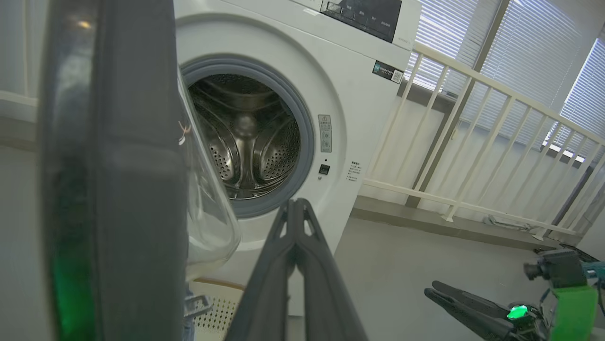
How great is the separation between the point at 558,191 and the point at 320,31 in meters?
2.241

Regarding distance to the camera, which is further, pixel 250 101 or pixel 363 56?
pixel 250 101

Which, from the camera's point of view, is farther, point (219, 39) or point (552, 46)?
point (552, 46)

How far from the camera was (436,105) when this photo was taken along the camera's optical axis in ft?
4.471

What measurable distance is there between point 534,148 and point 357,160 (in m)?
1.748

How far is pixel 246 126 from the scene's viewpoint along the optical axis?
76.6 centimetres

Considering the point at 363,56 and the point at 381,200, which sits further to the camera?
the point at 381,200

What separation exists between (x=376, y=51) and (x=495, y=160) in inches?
61.04

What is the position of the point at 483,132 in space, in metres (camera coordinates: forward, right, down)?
(1.417, 1.154, -0.218)

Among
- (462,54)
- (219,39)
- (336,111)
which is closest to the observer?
(219,39)

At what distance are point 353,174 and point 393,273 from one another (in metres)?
0.725

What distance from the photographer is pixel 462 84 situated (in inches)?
52.22

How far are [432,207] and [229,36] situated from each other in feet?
5.574

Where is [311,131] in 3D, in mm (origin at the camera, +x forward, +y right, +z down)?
(490, 24, -74)

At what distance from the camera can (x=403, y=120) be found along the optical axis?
1.393 metres

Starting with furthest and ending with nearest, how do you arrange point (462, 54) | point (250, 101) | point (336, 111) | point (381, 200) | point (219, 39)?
point (381, 200), point (462, 54), point (250, 101), point (336, 111), point (219, 39)

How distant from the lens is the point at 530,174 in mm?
1522

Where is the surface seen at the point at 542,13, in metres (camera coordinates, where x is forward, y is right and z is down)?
(1.246, 1.434, -0.905)

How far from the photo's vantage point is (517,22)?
4.105 feet

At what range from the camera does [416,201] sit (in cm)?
163.9

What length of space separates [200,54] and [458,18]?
58.18 inches

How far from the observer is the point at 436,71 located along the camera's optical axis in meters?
1.292

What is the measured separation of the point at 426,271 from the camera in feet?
3.556
